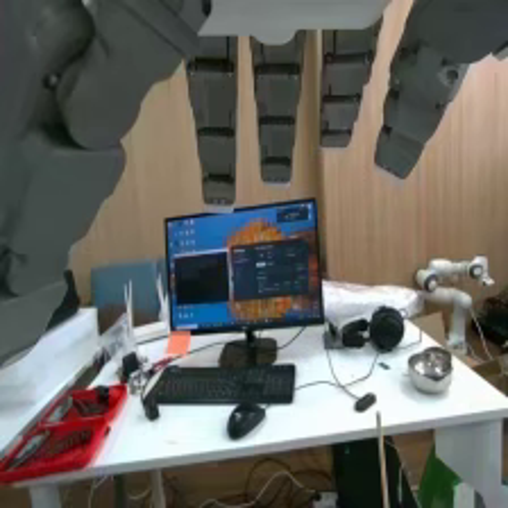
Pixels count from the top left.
With the monitor in the right hand and the metal bowl near 432,370 in the left, each pinched across its width, which hand has the larger gap between its fingers, right arm or left arm?
Answer:
right arm
Scanned at equal distance, which of the metal bowl near 432,370 or the monitor would fill more pixels of a time-of-flight sensor's image?
Answer:
the monitor
Would the metal bowl near 432,370 have to move rightward in the picture to reach its centre?
Answer:
no
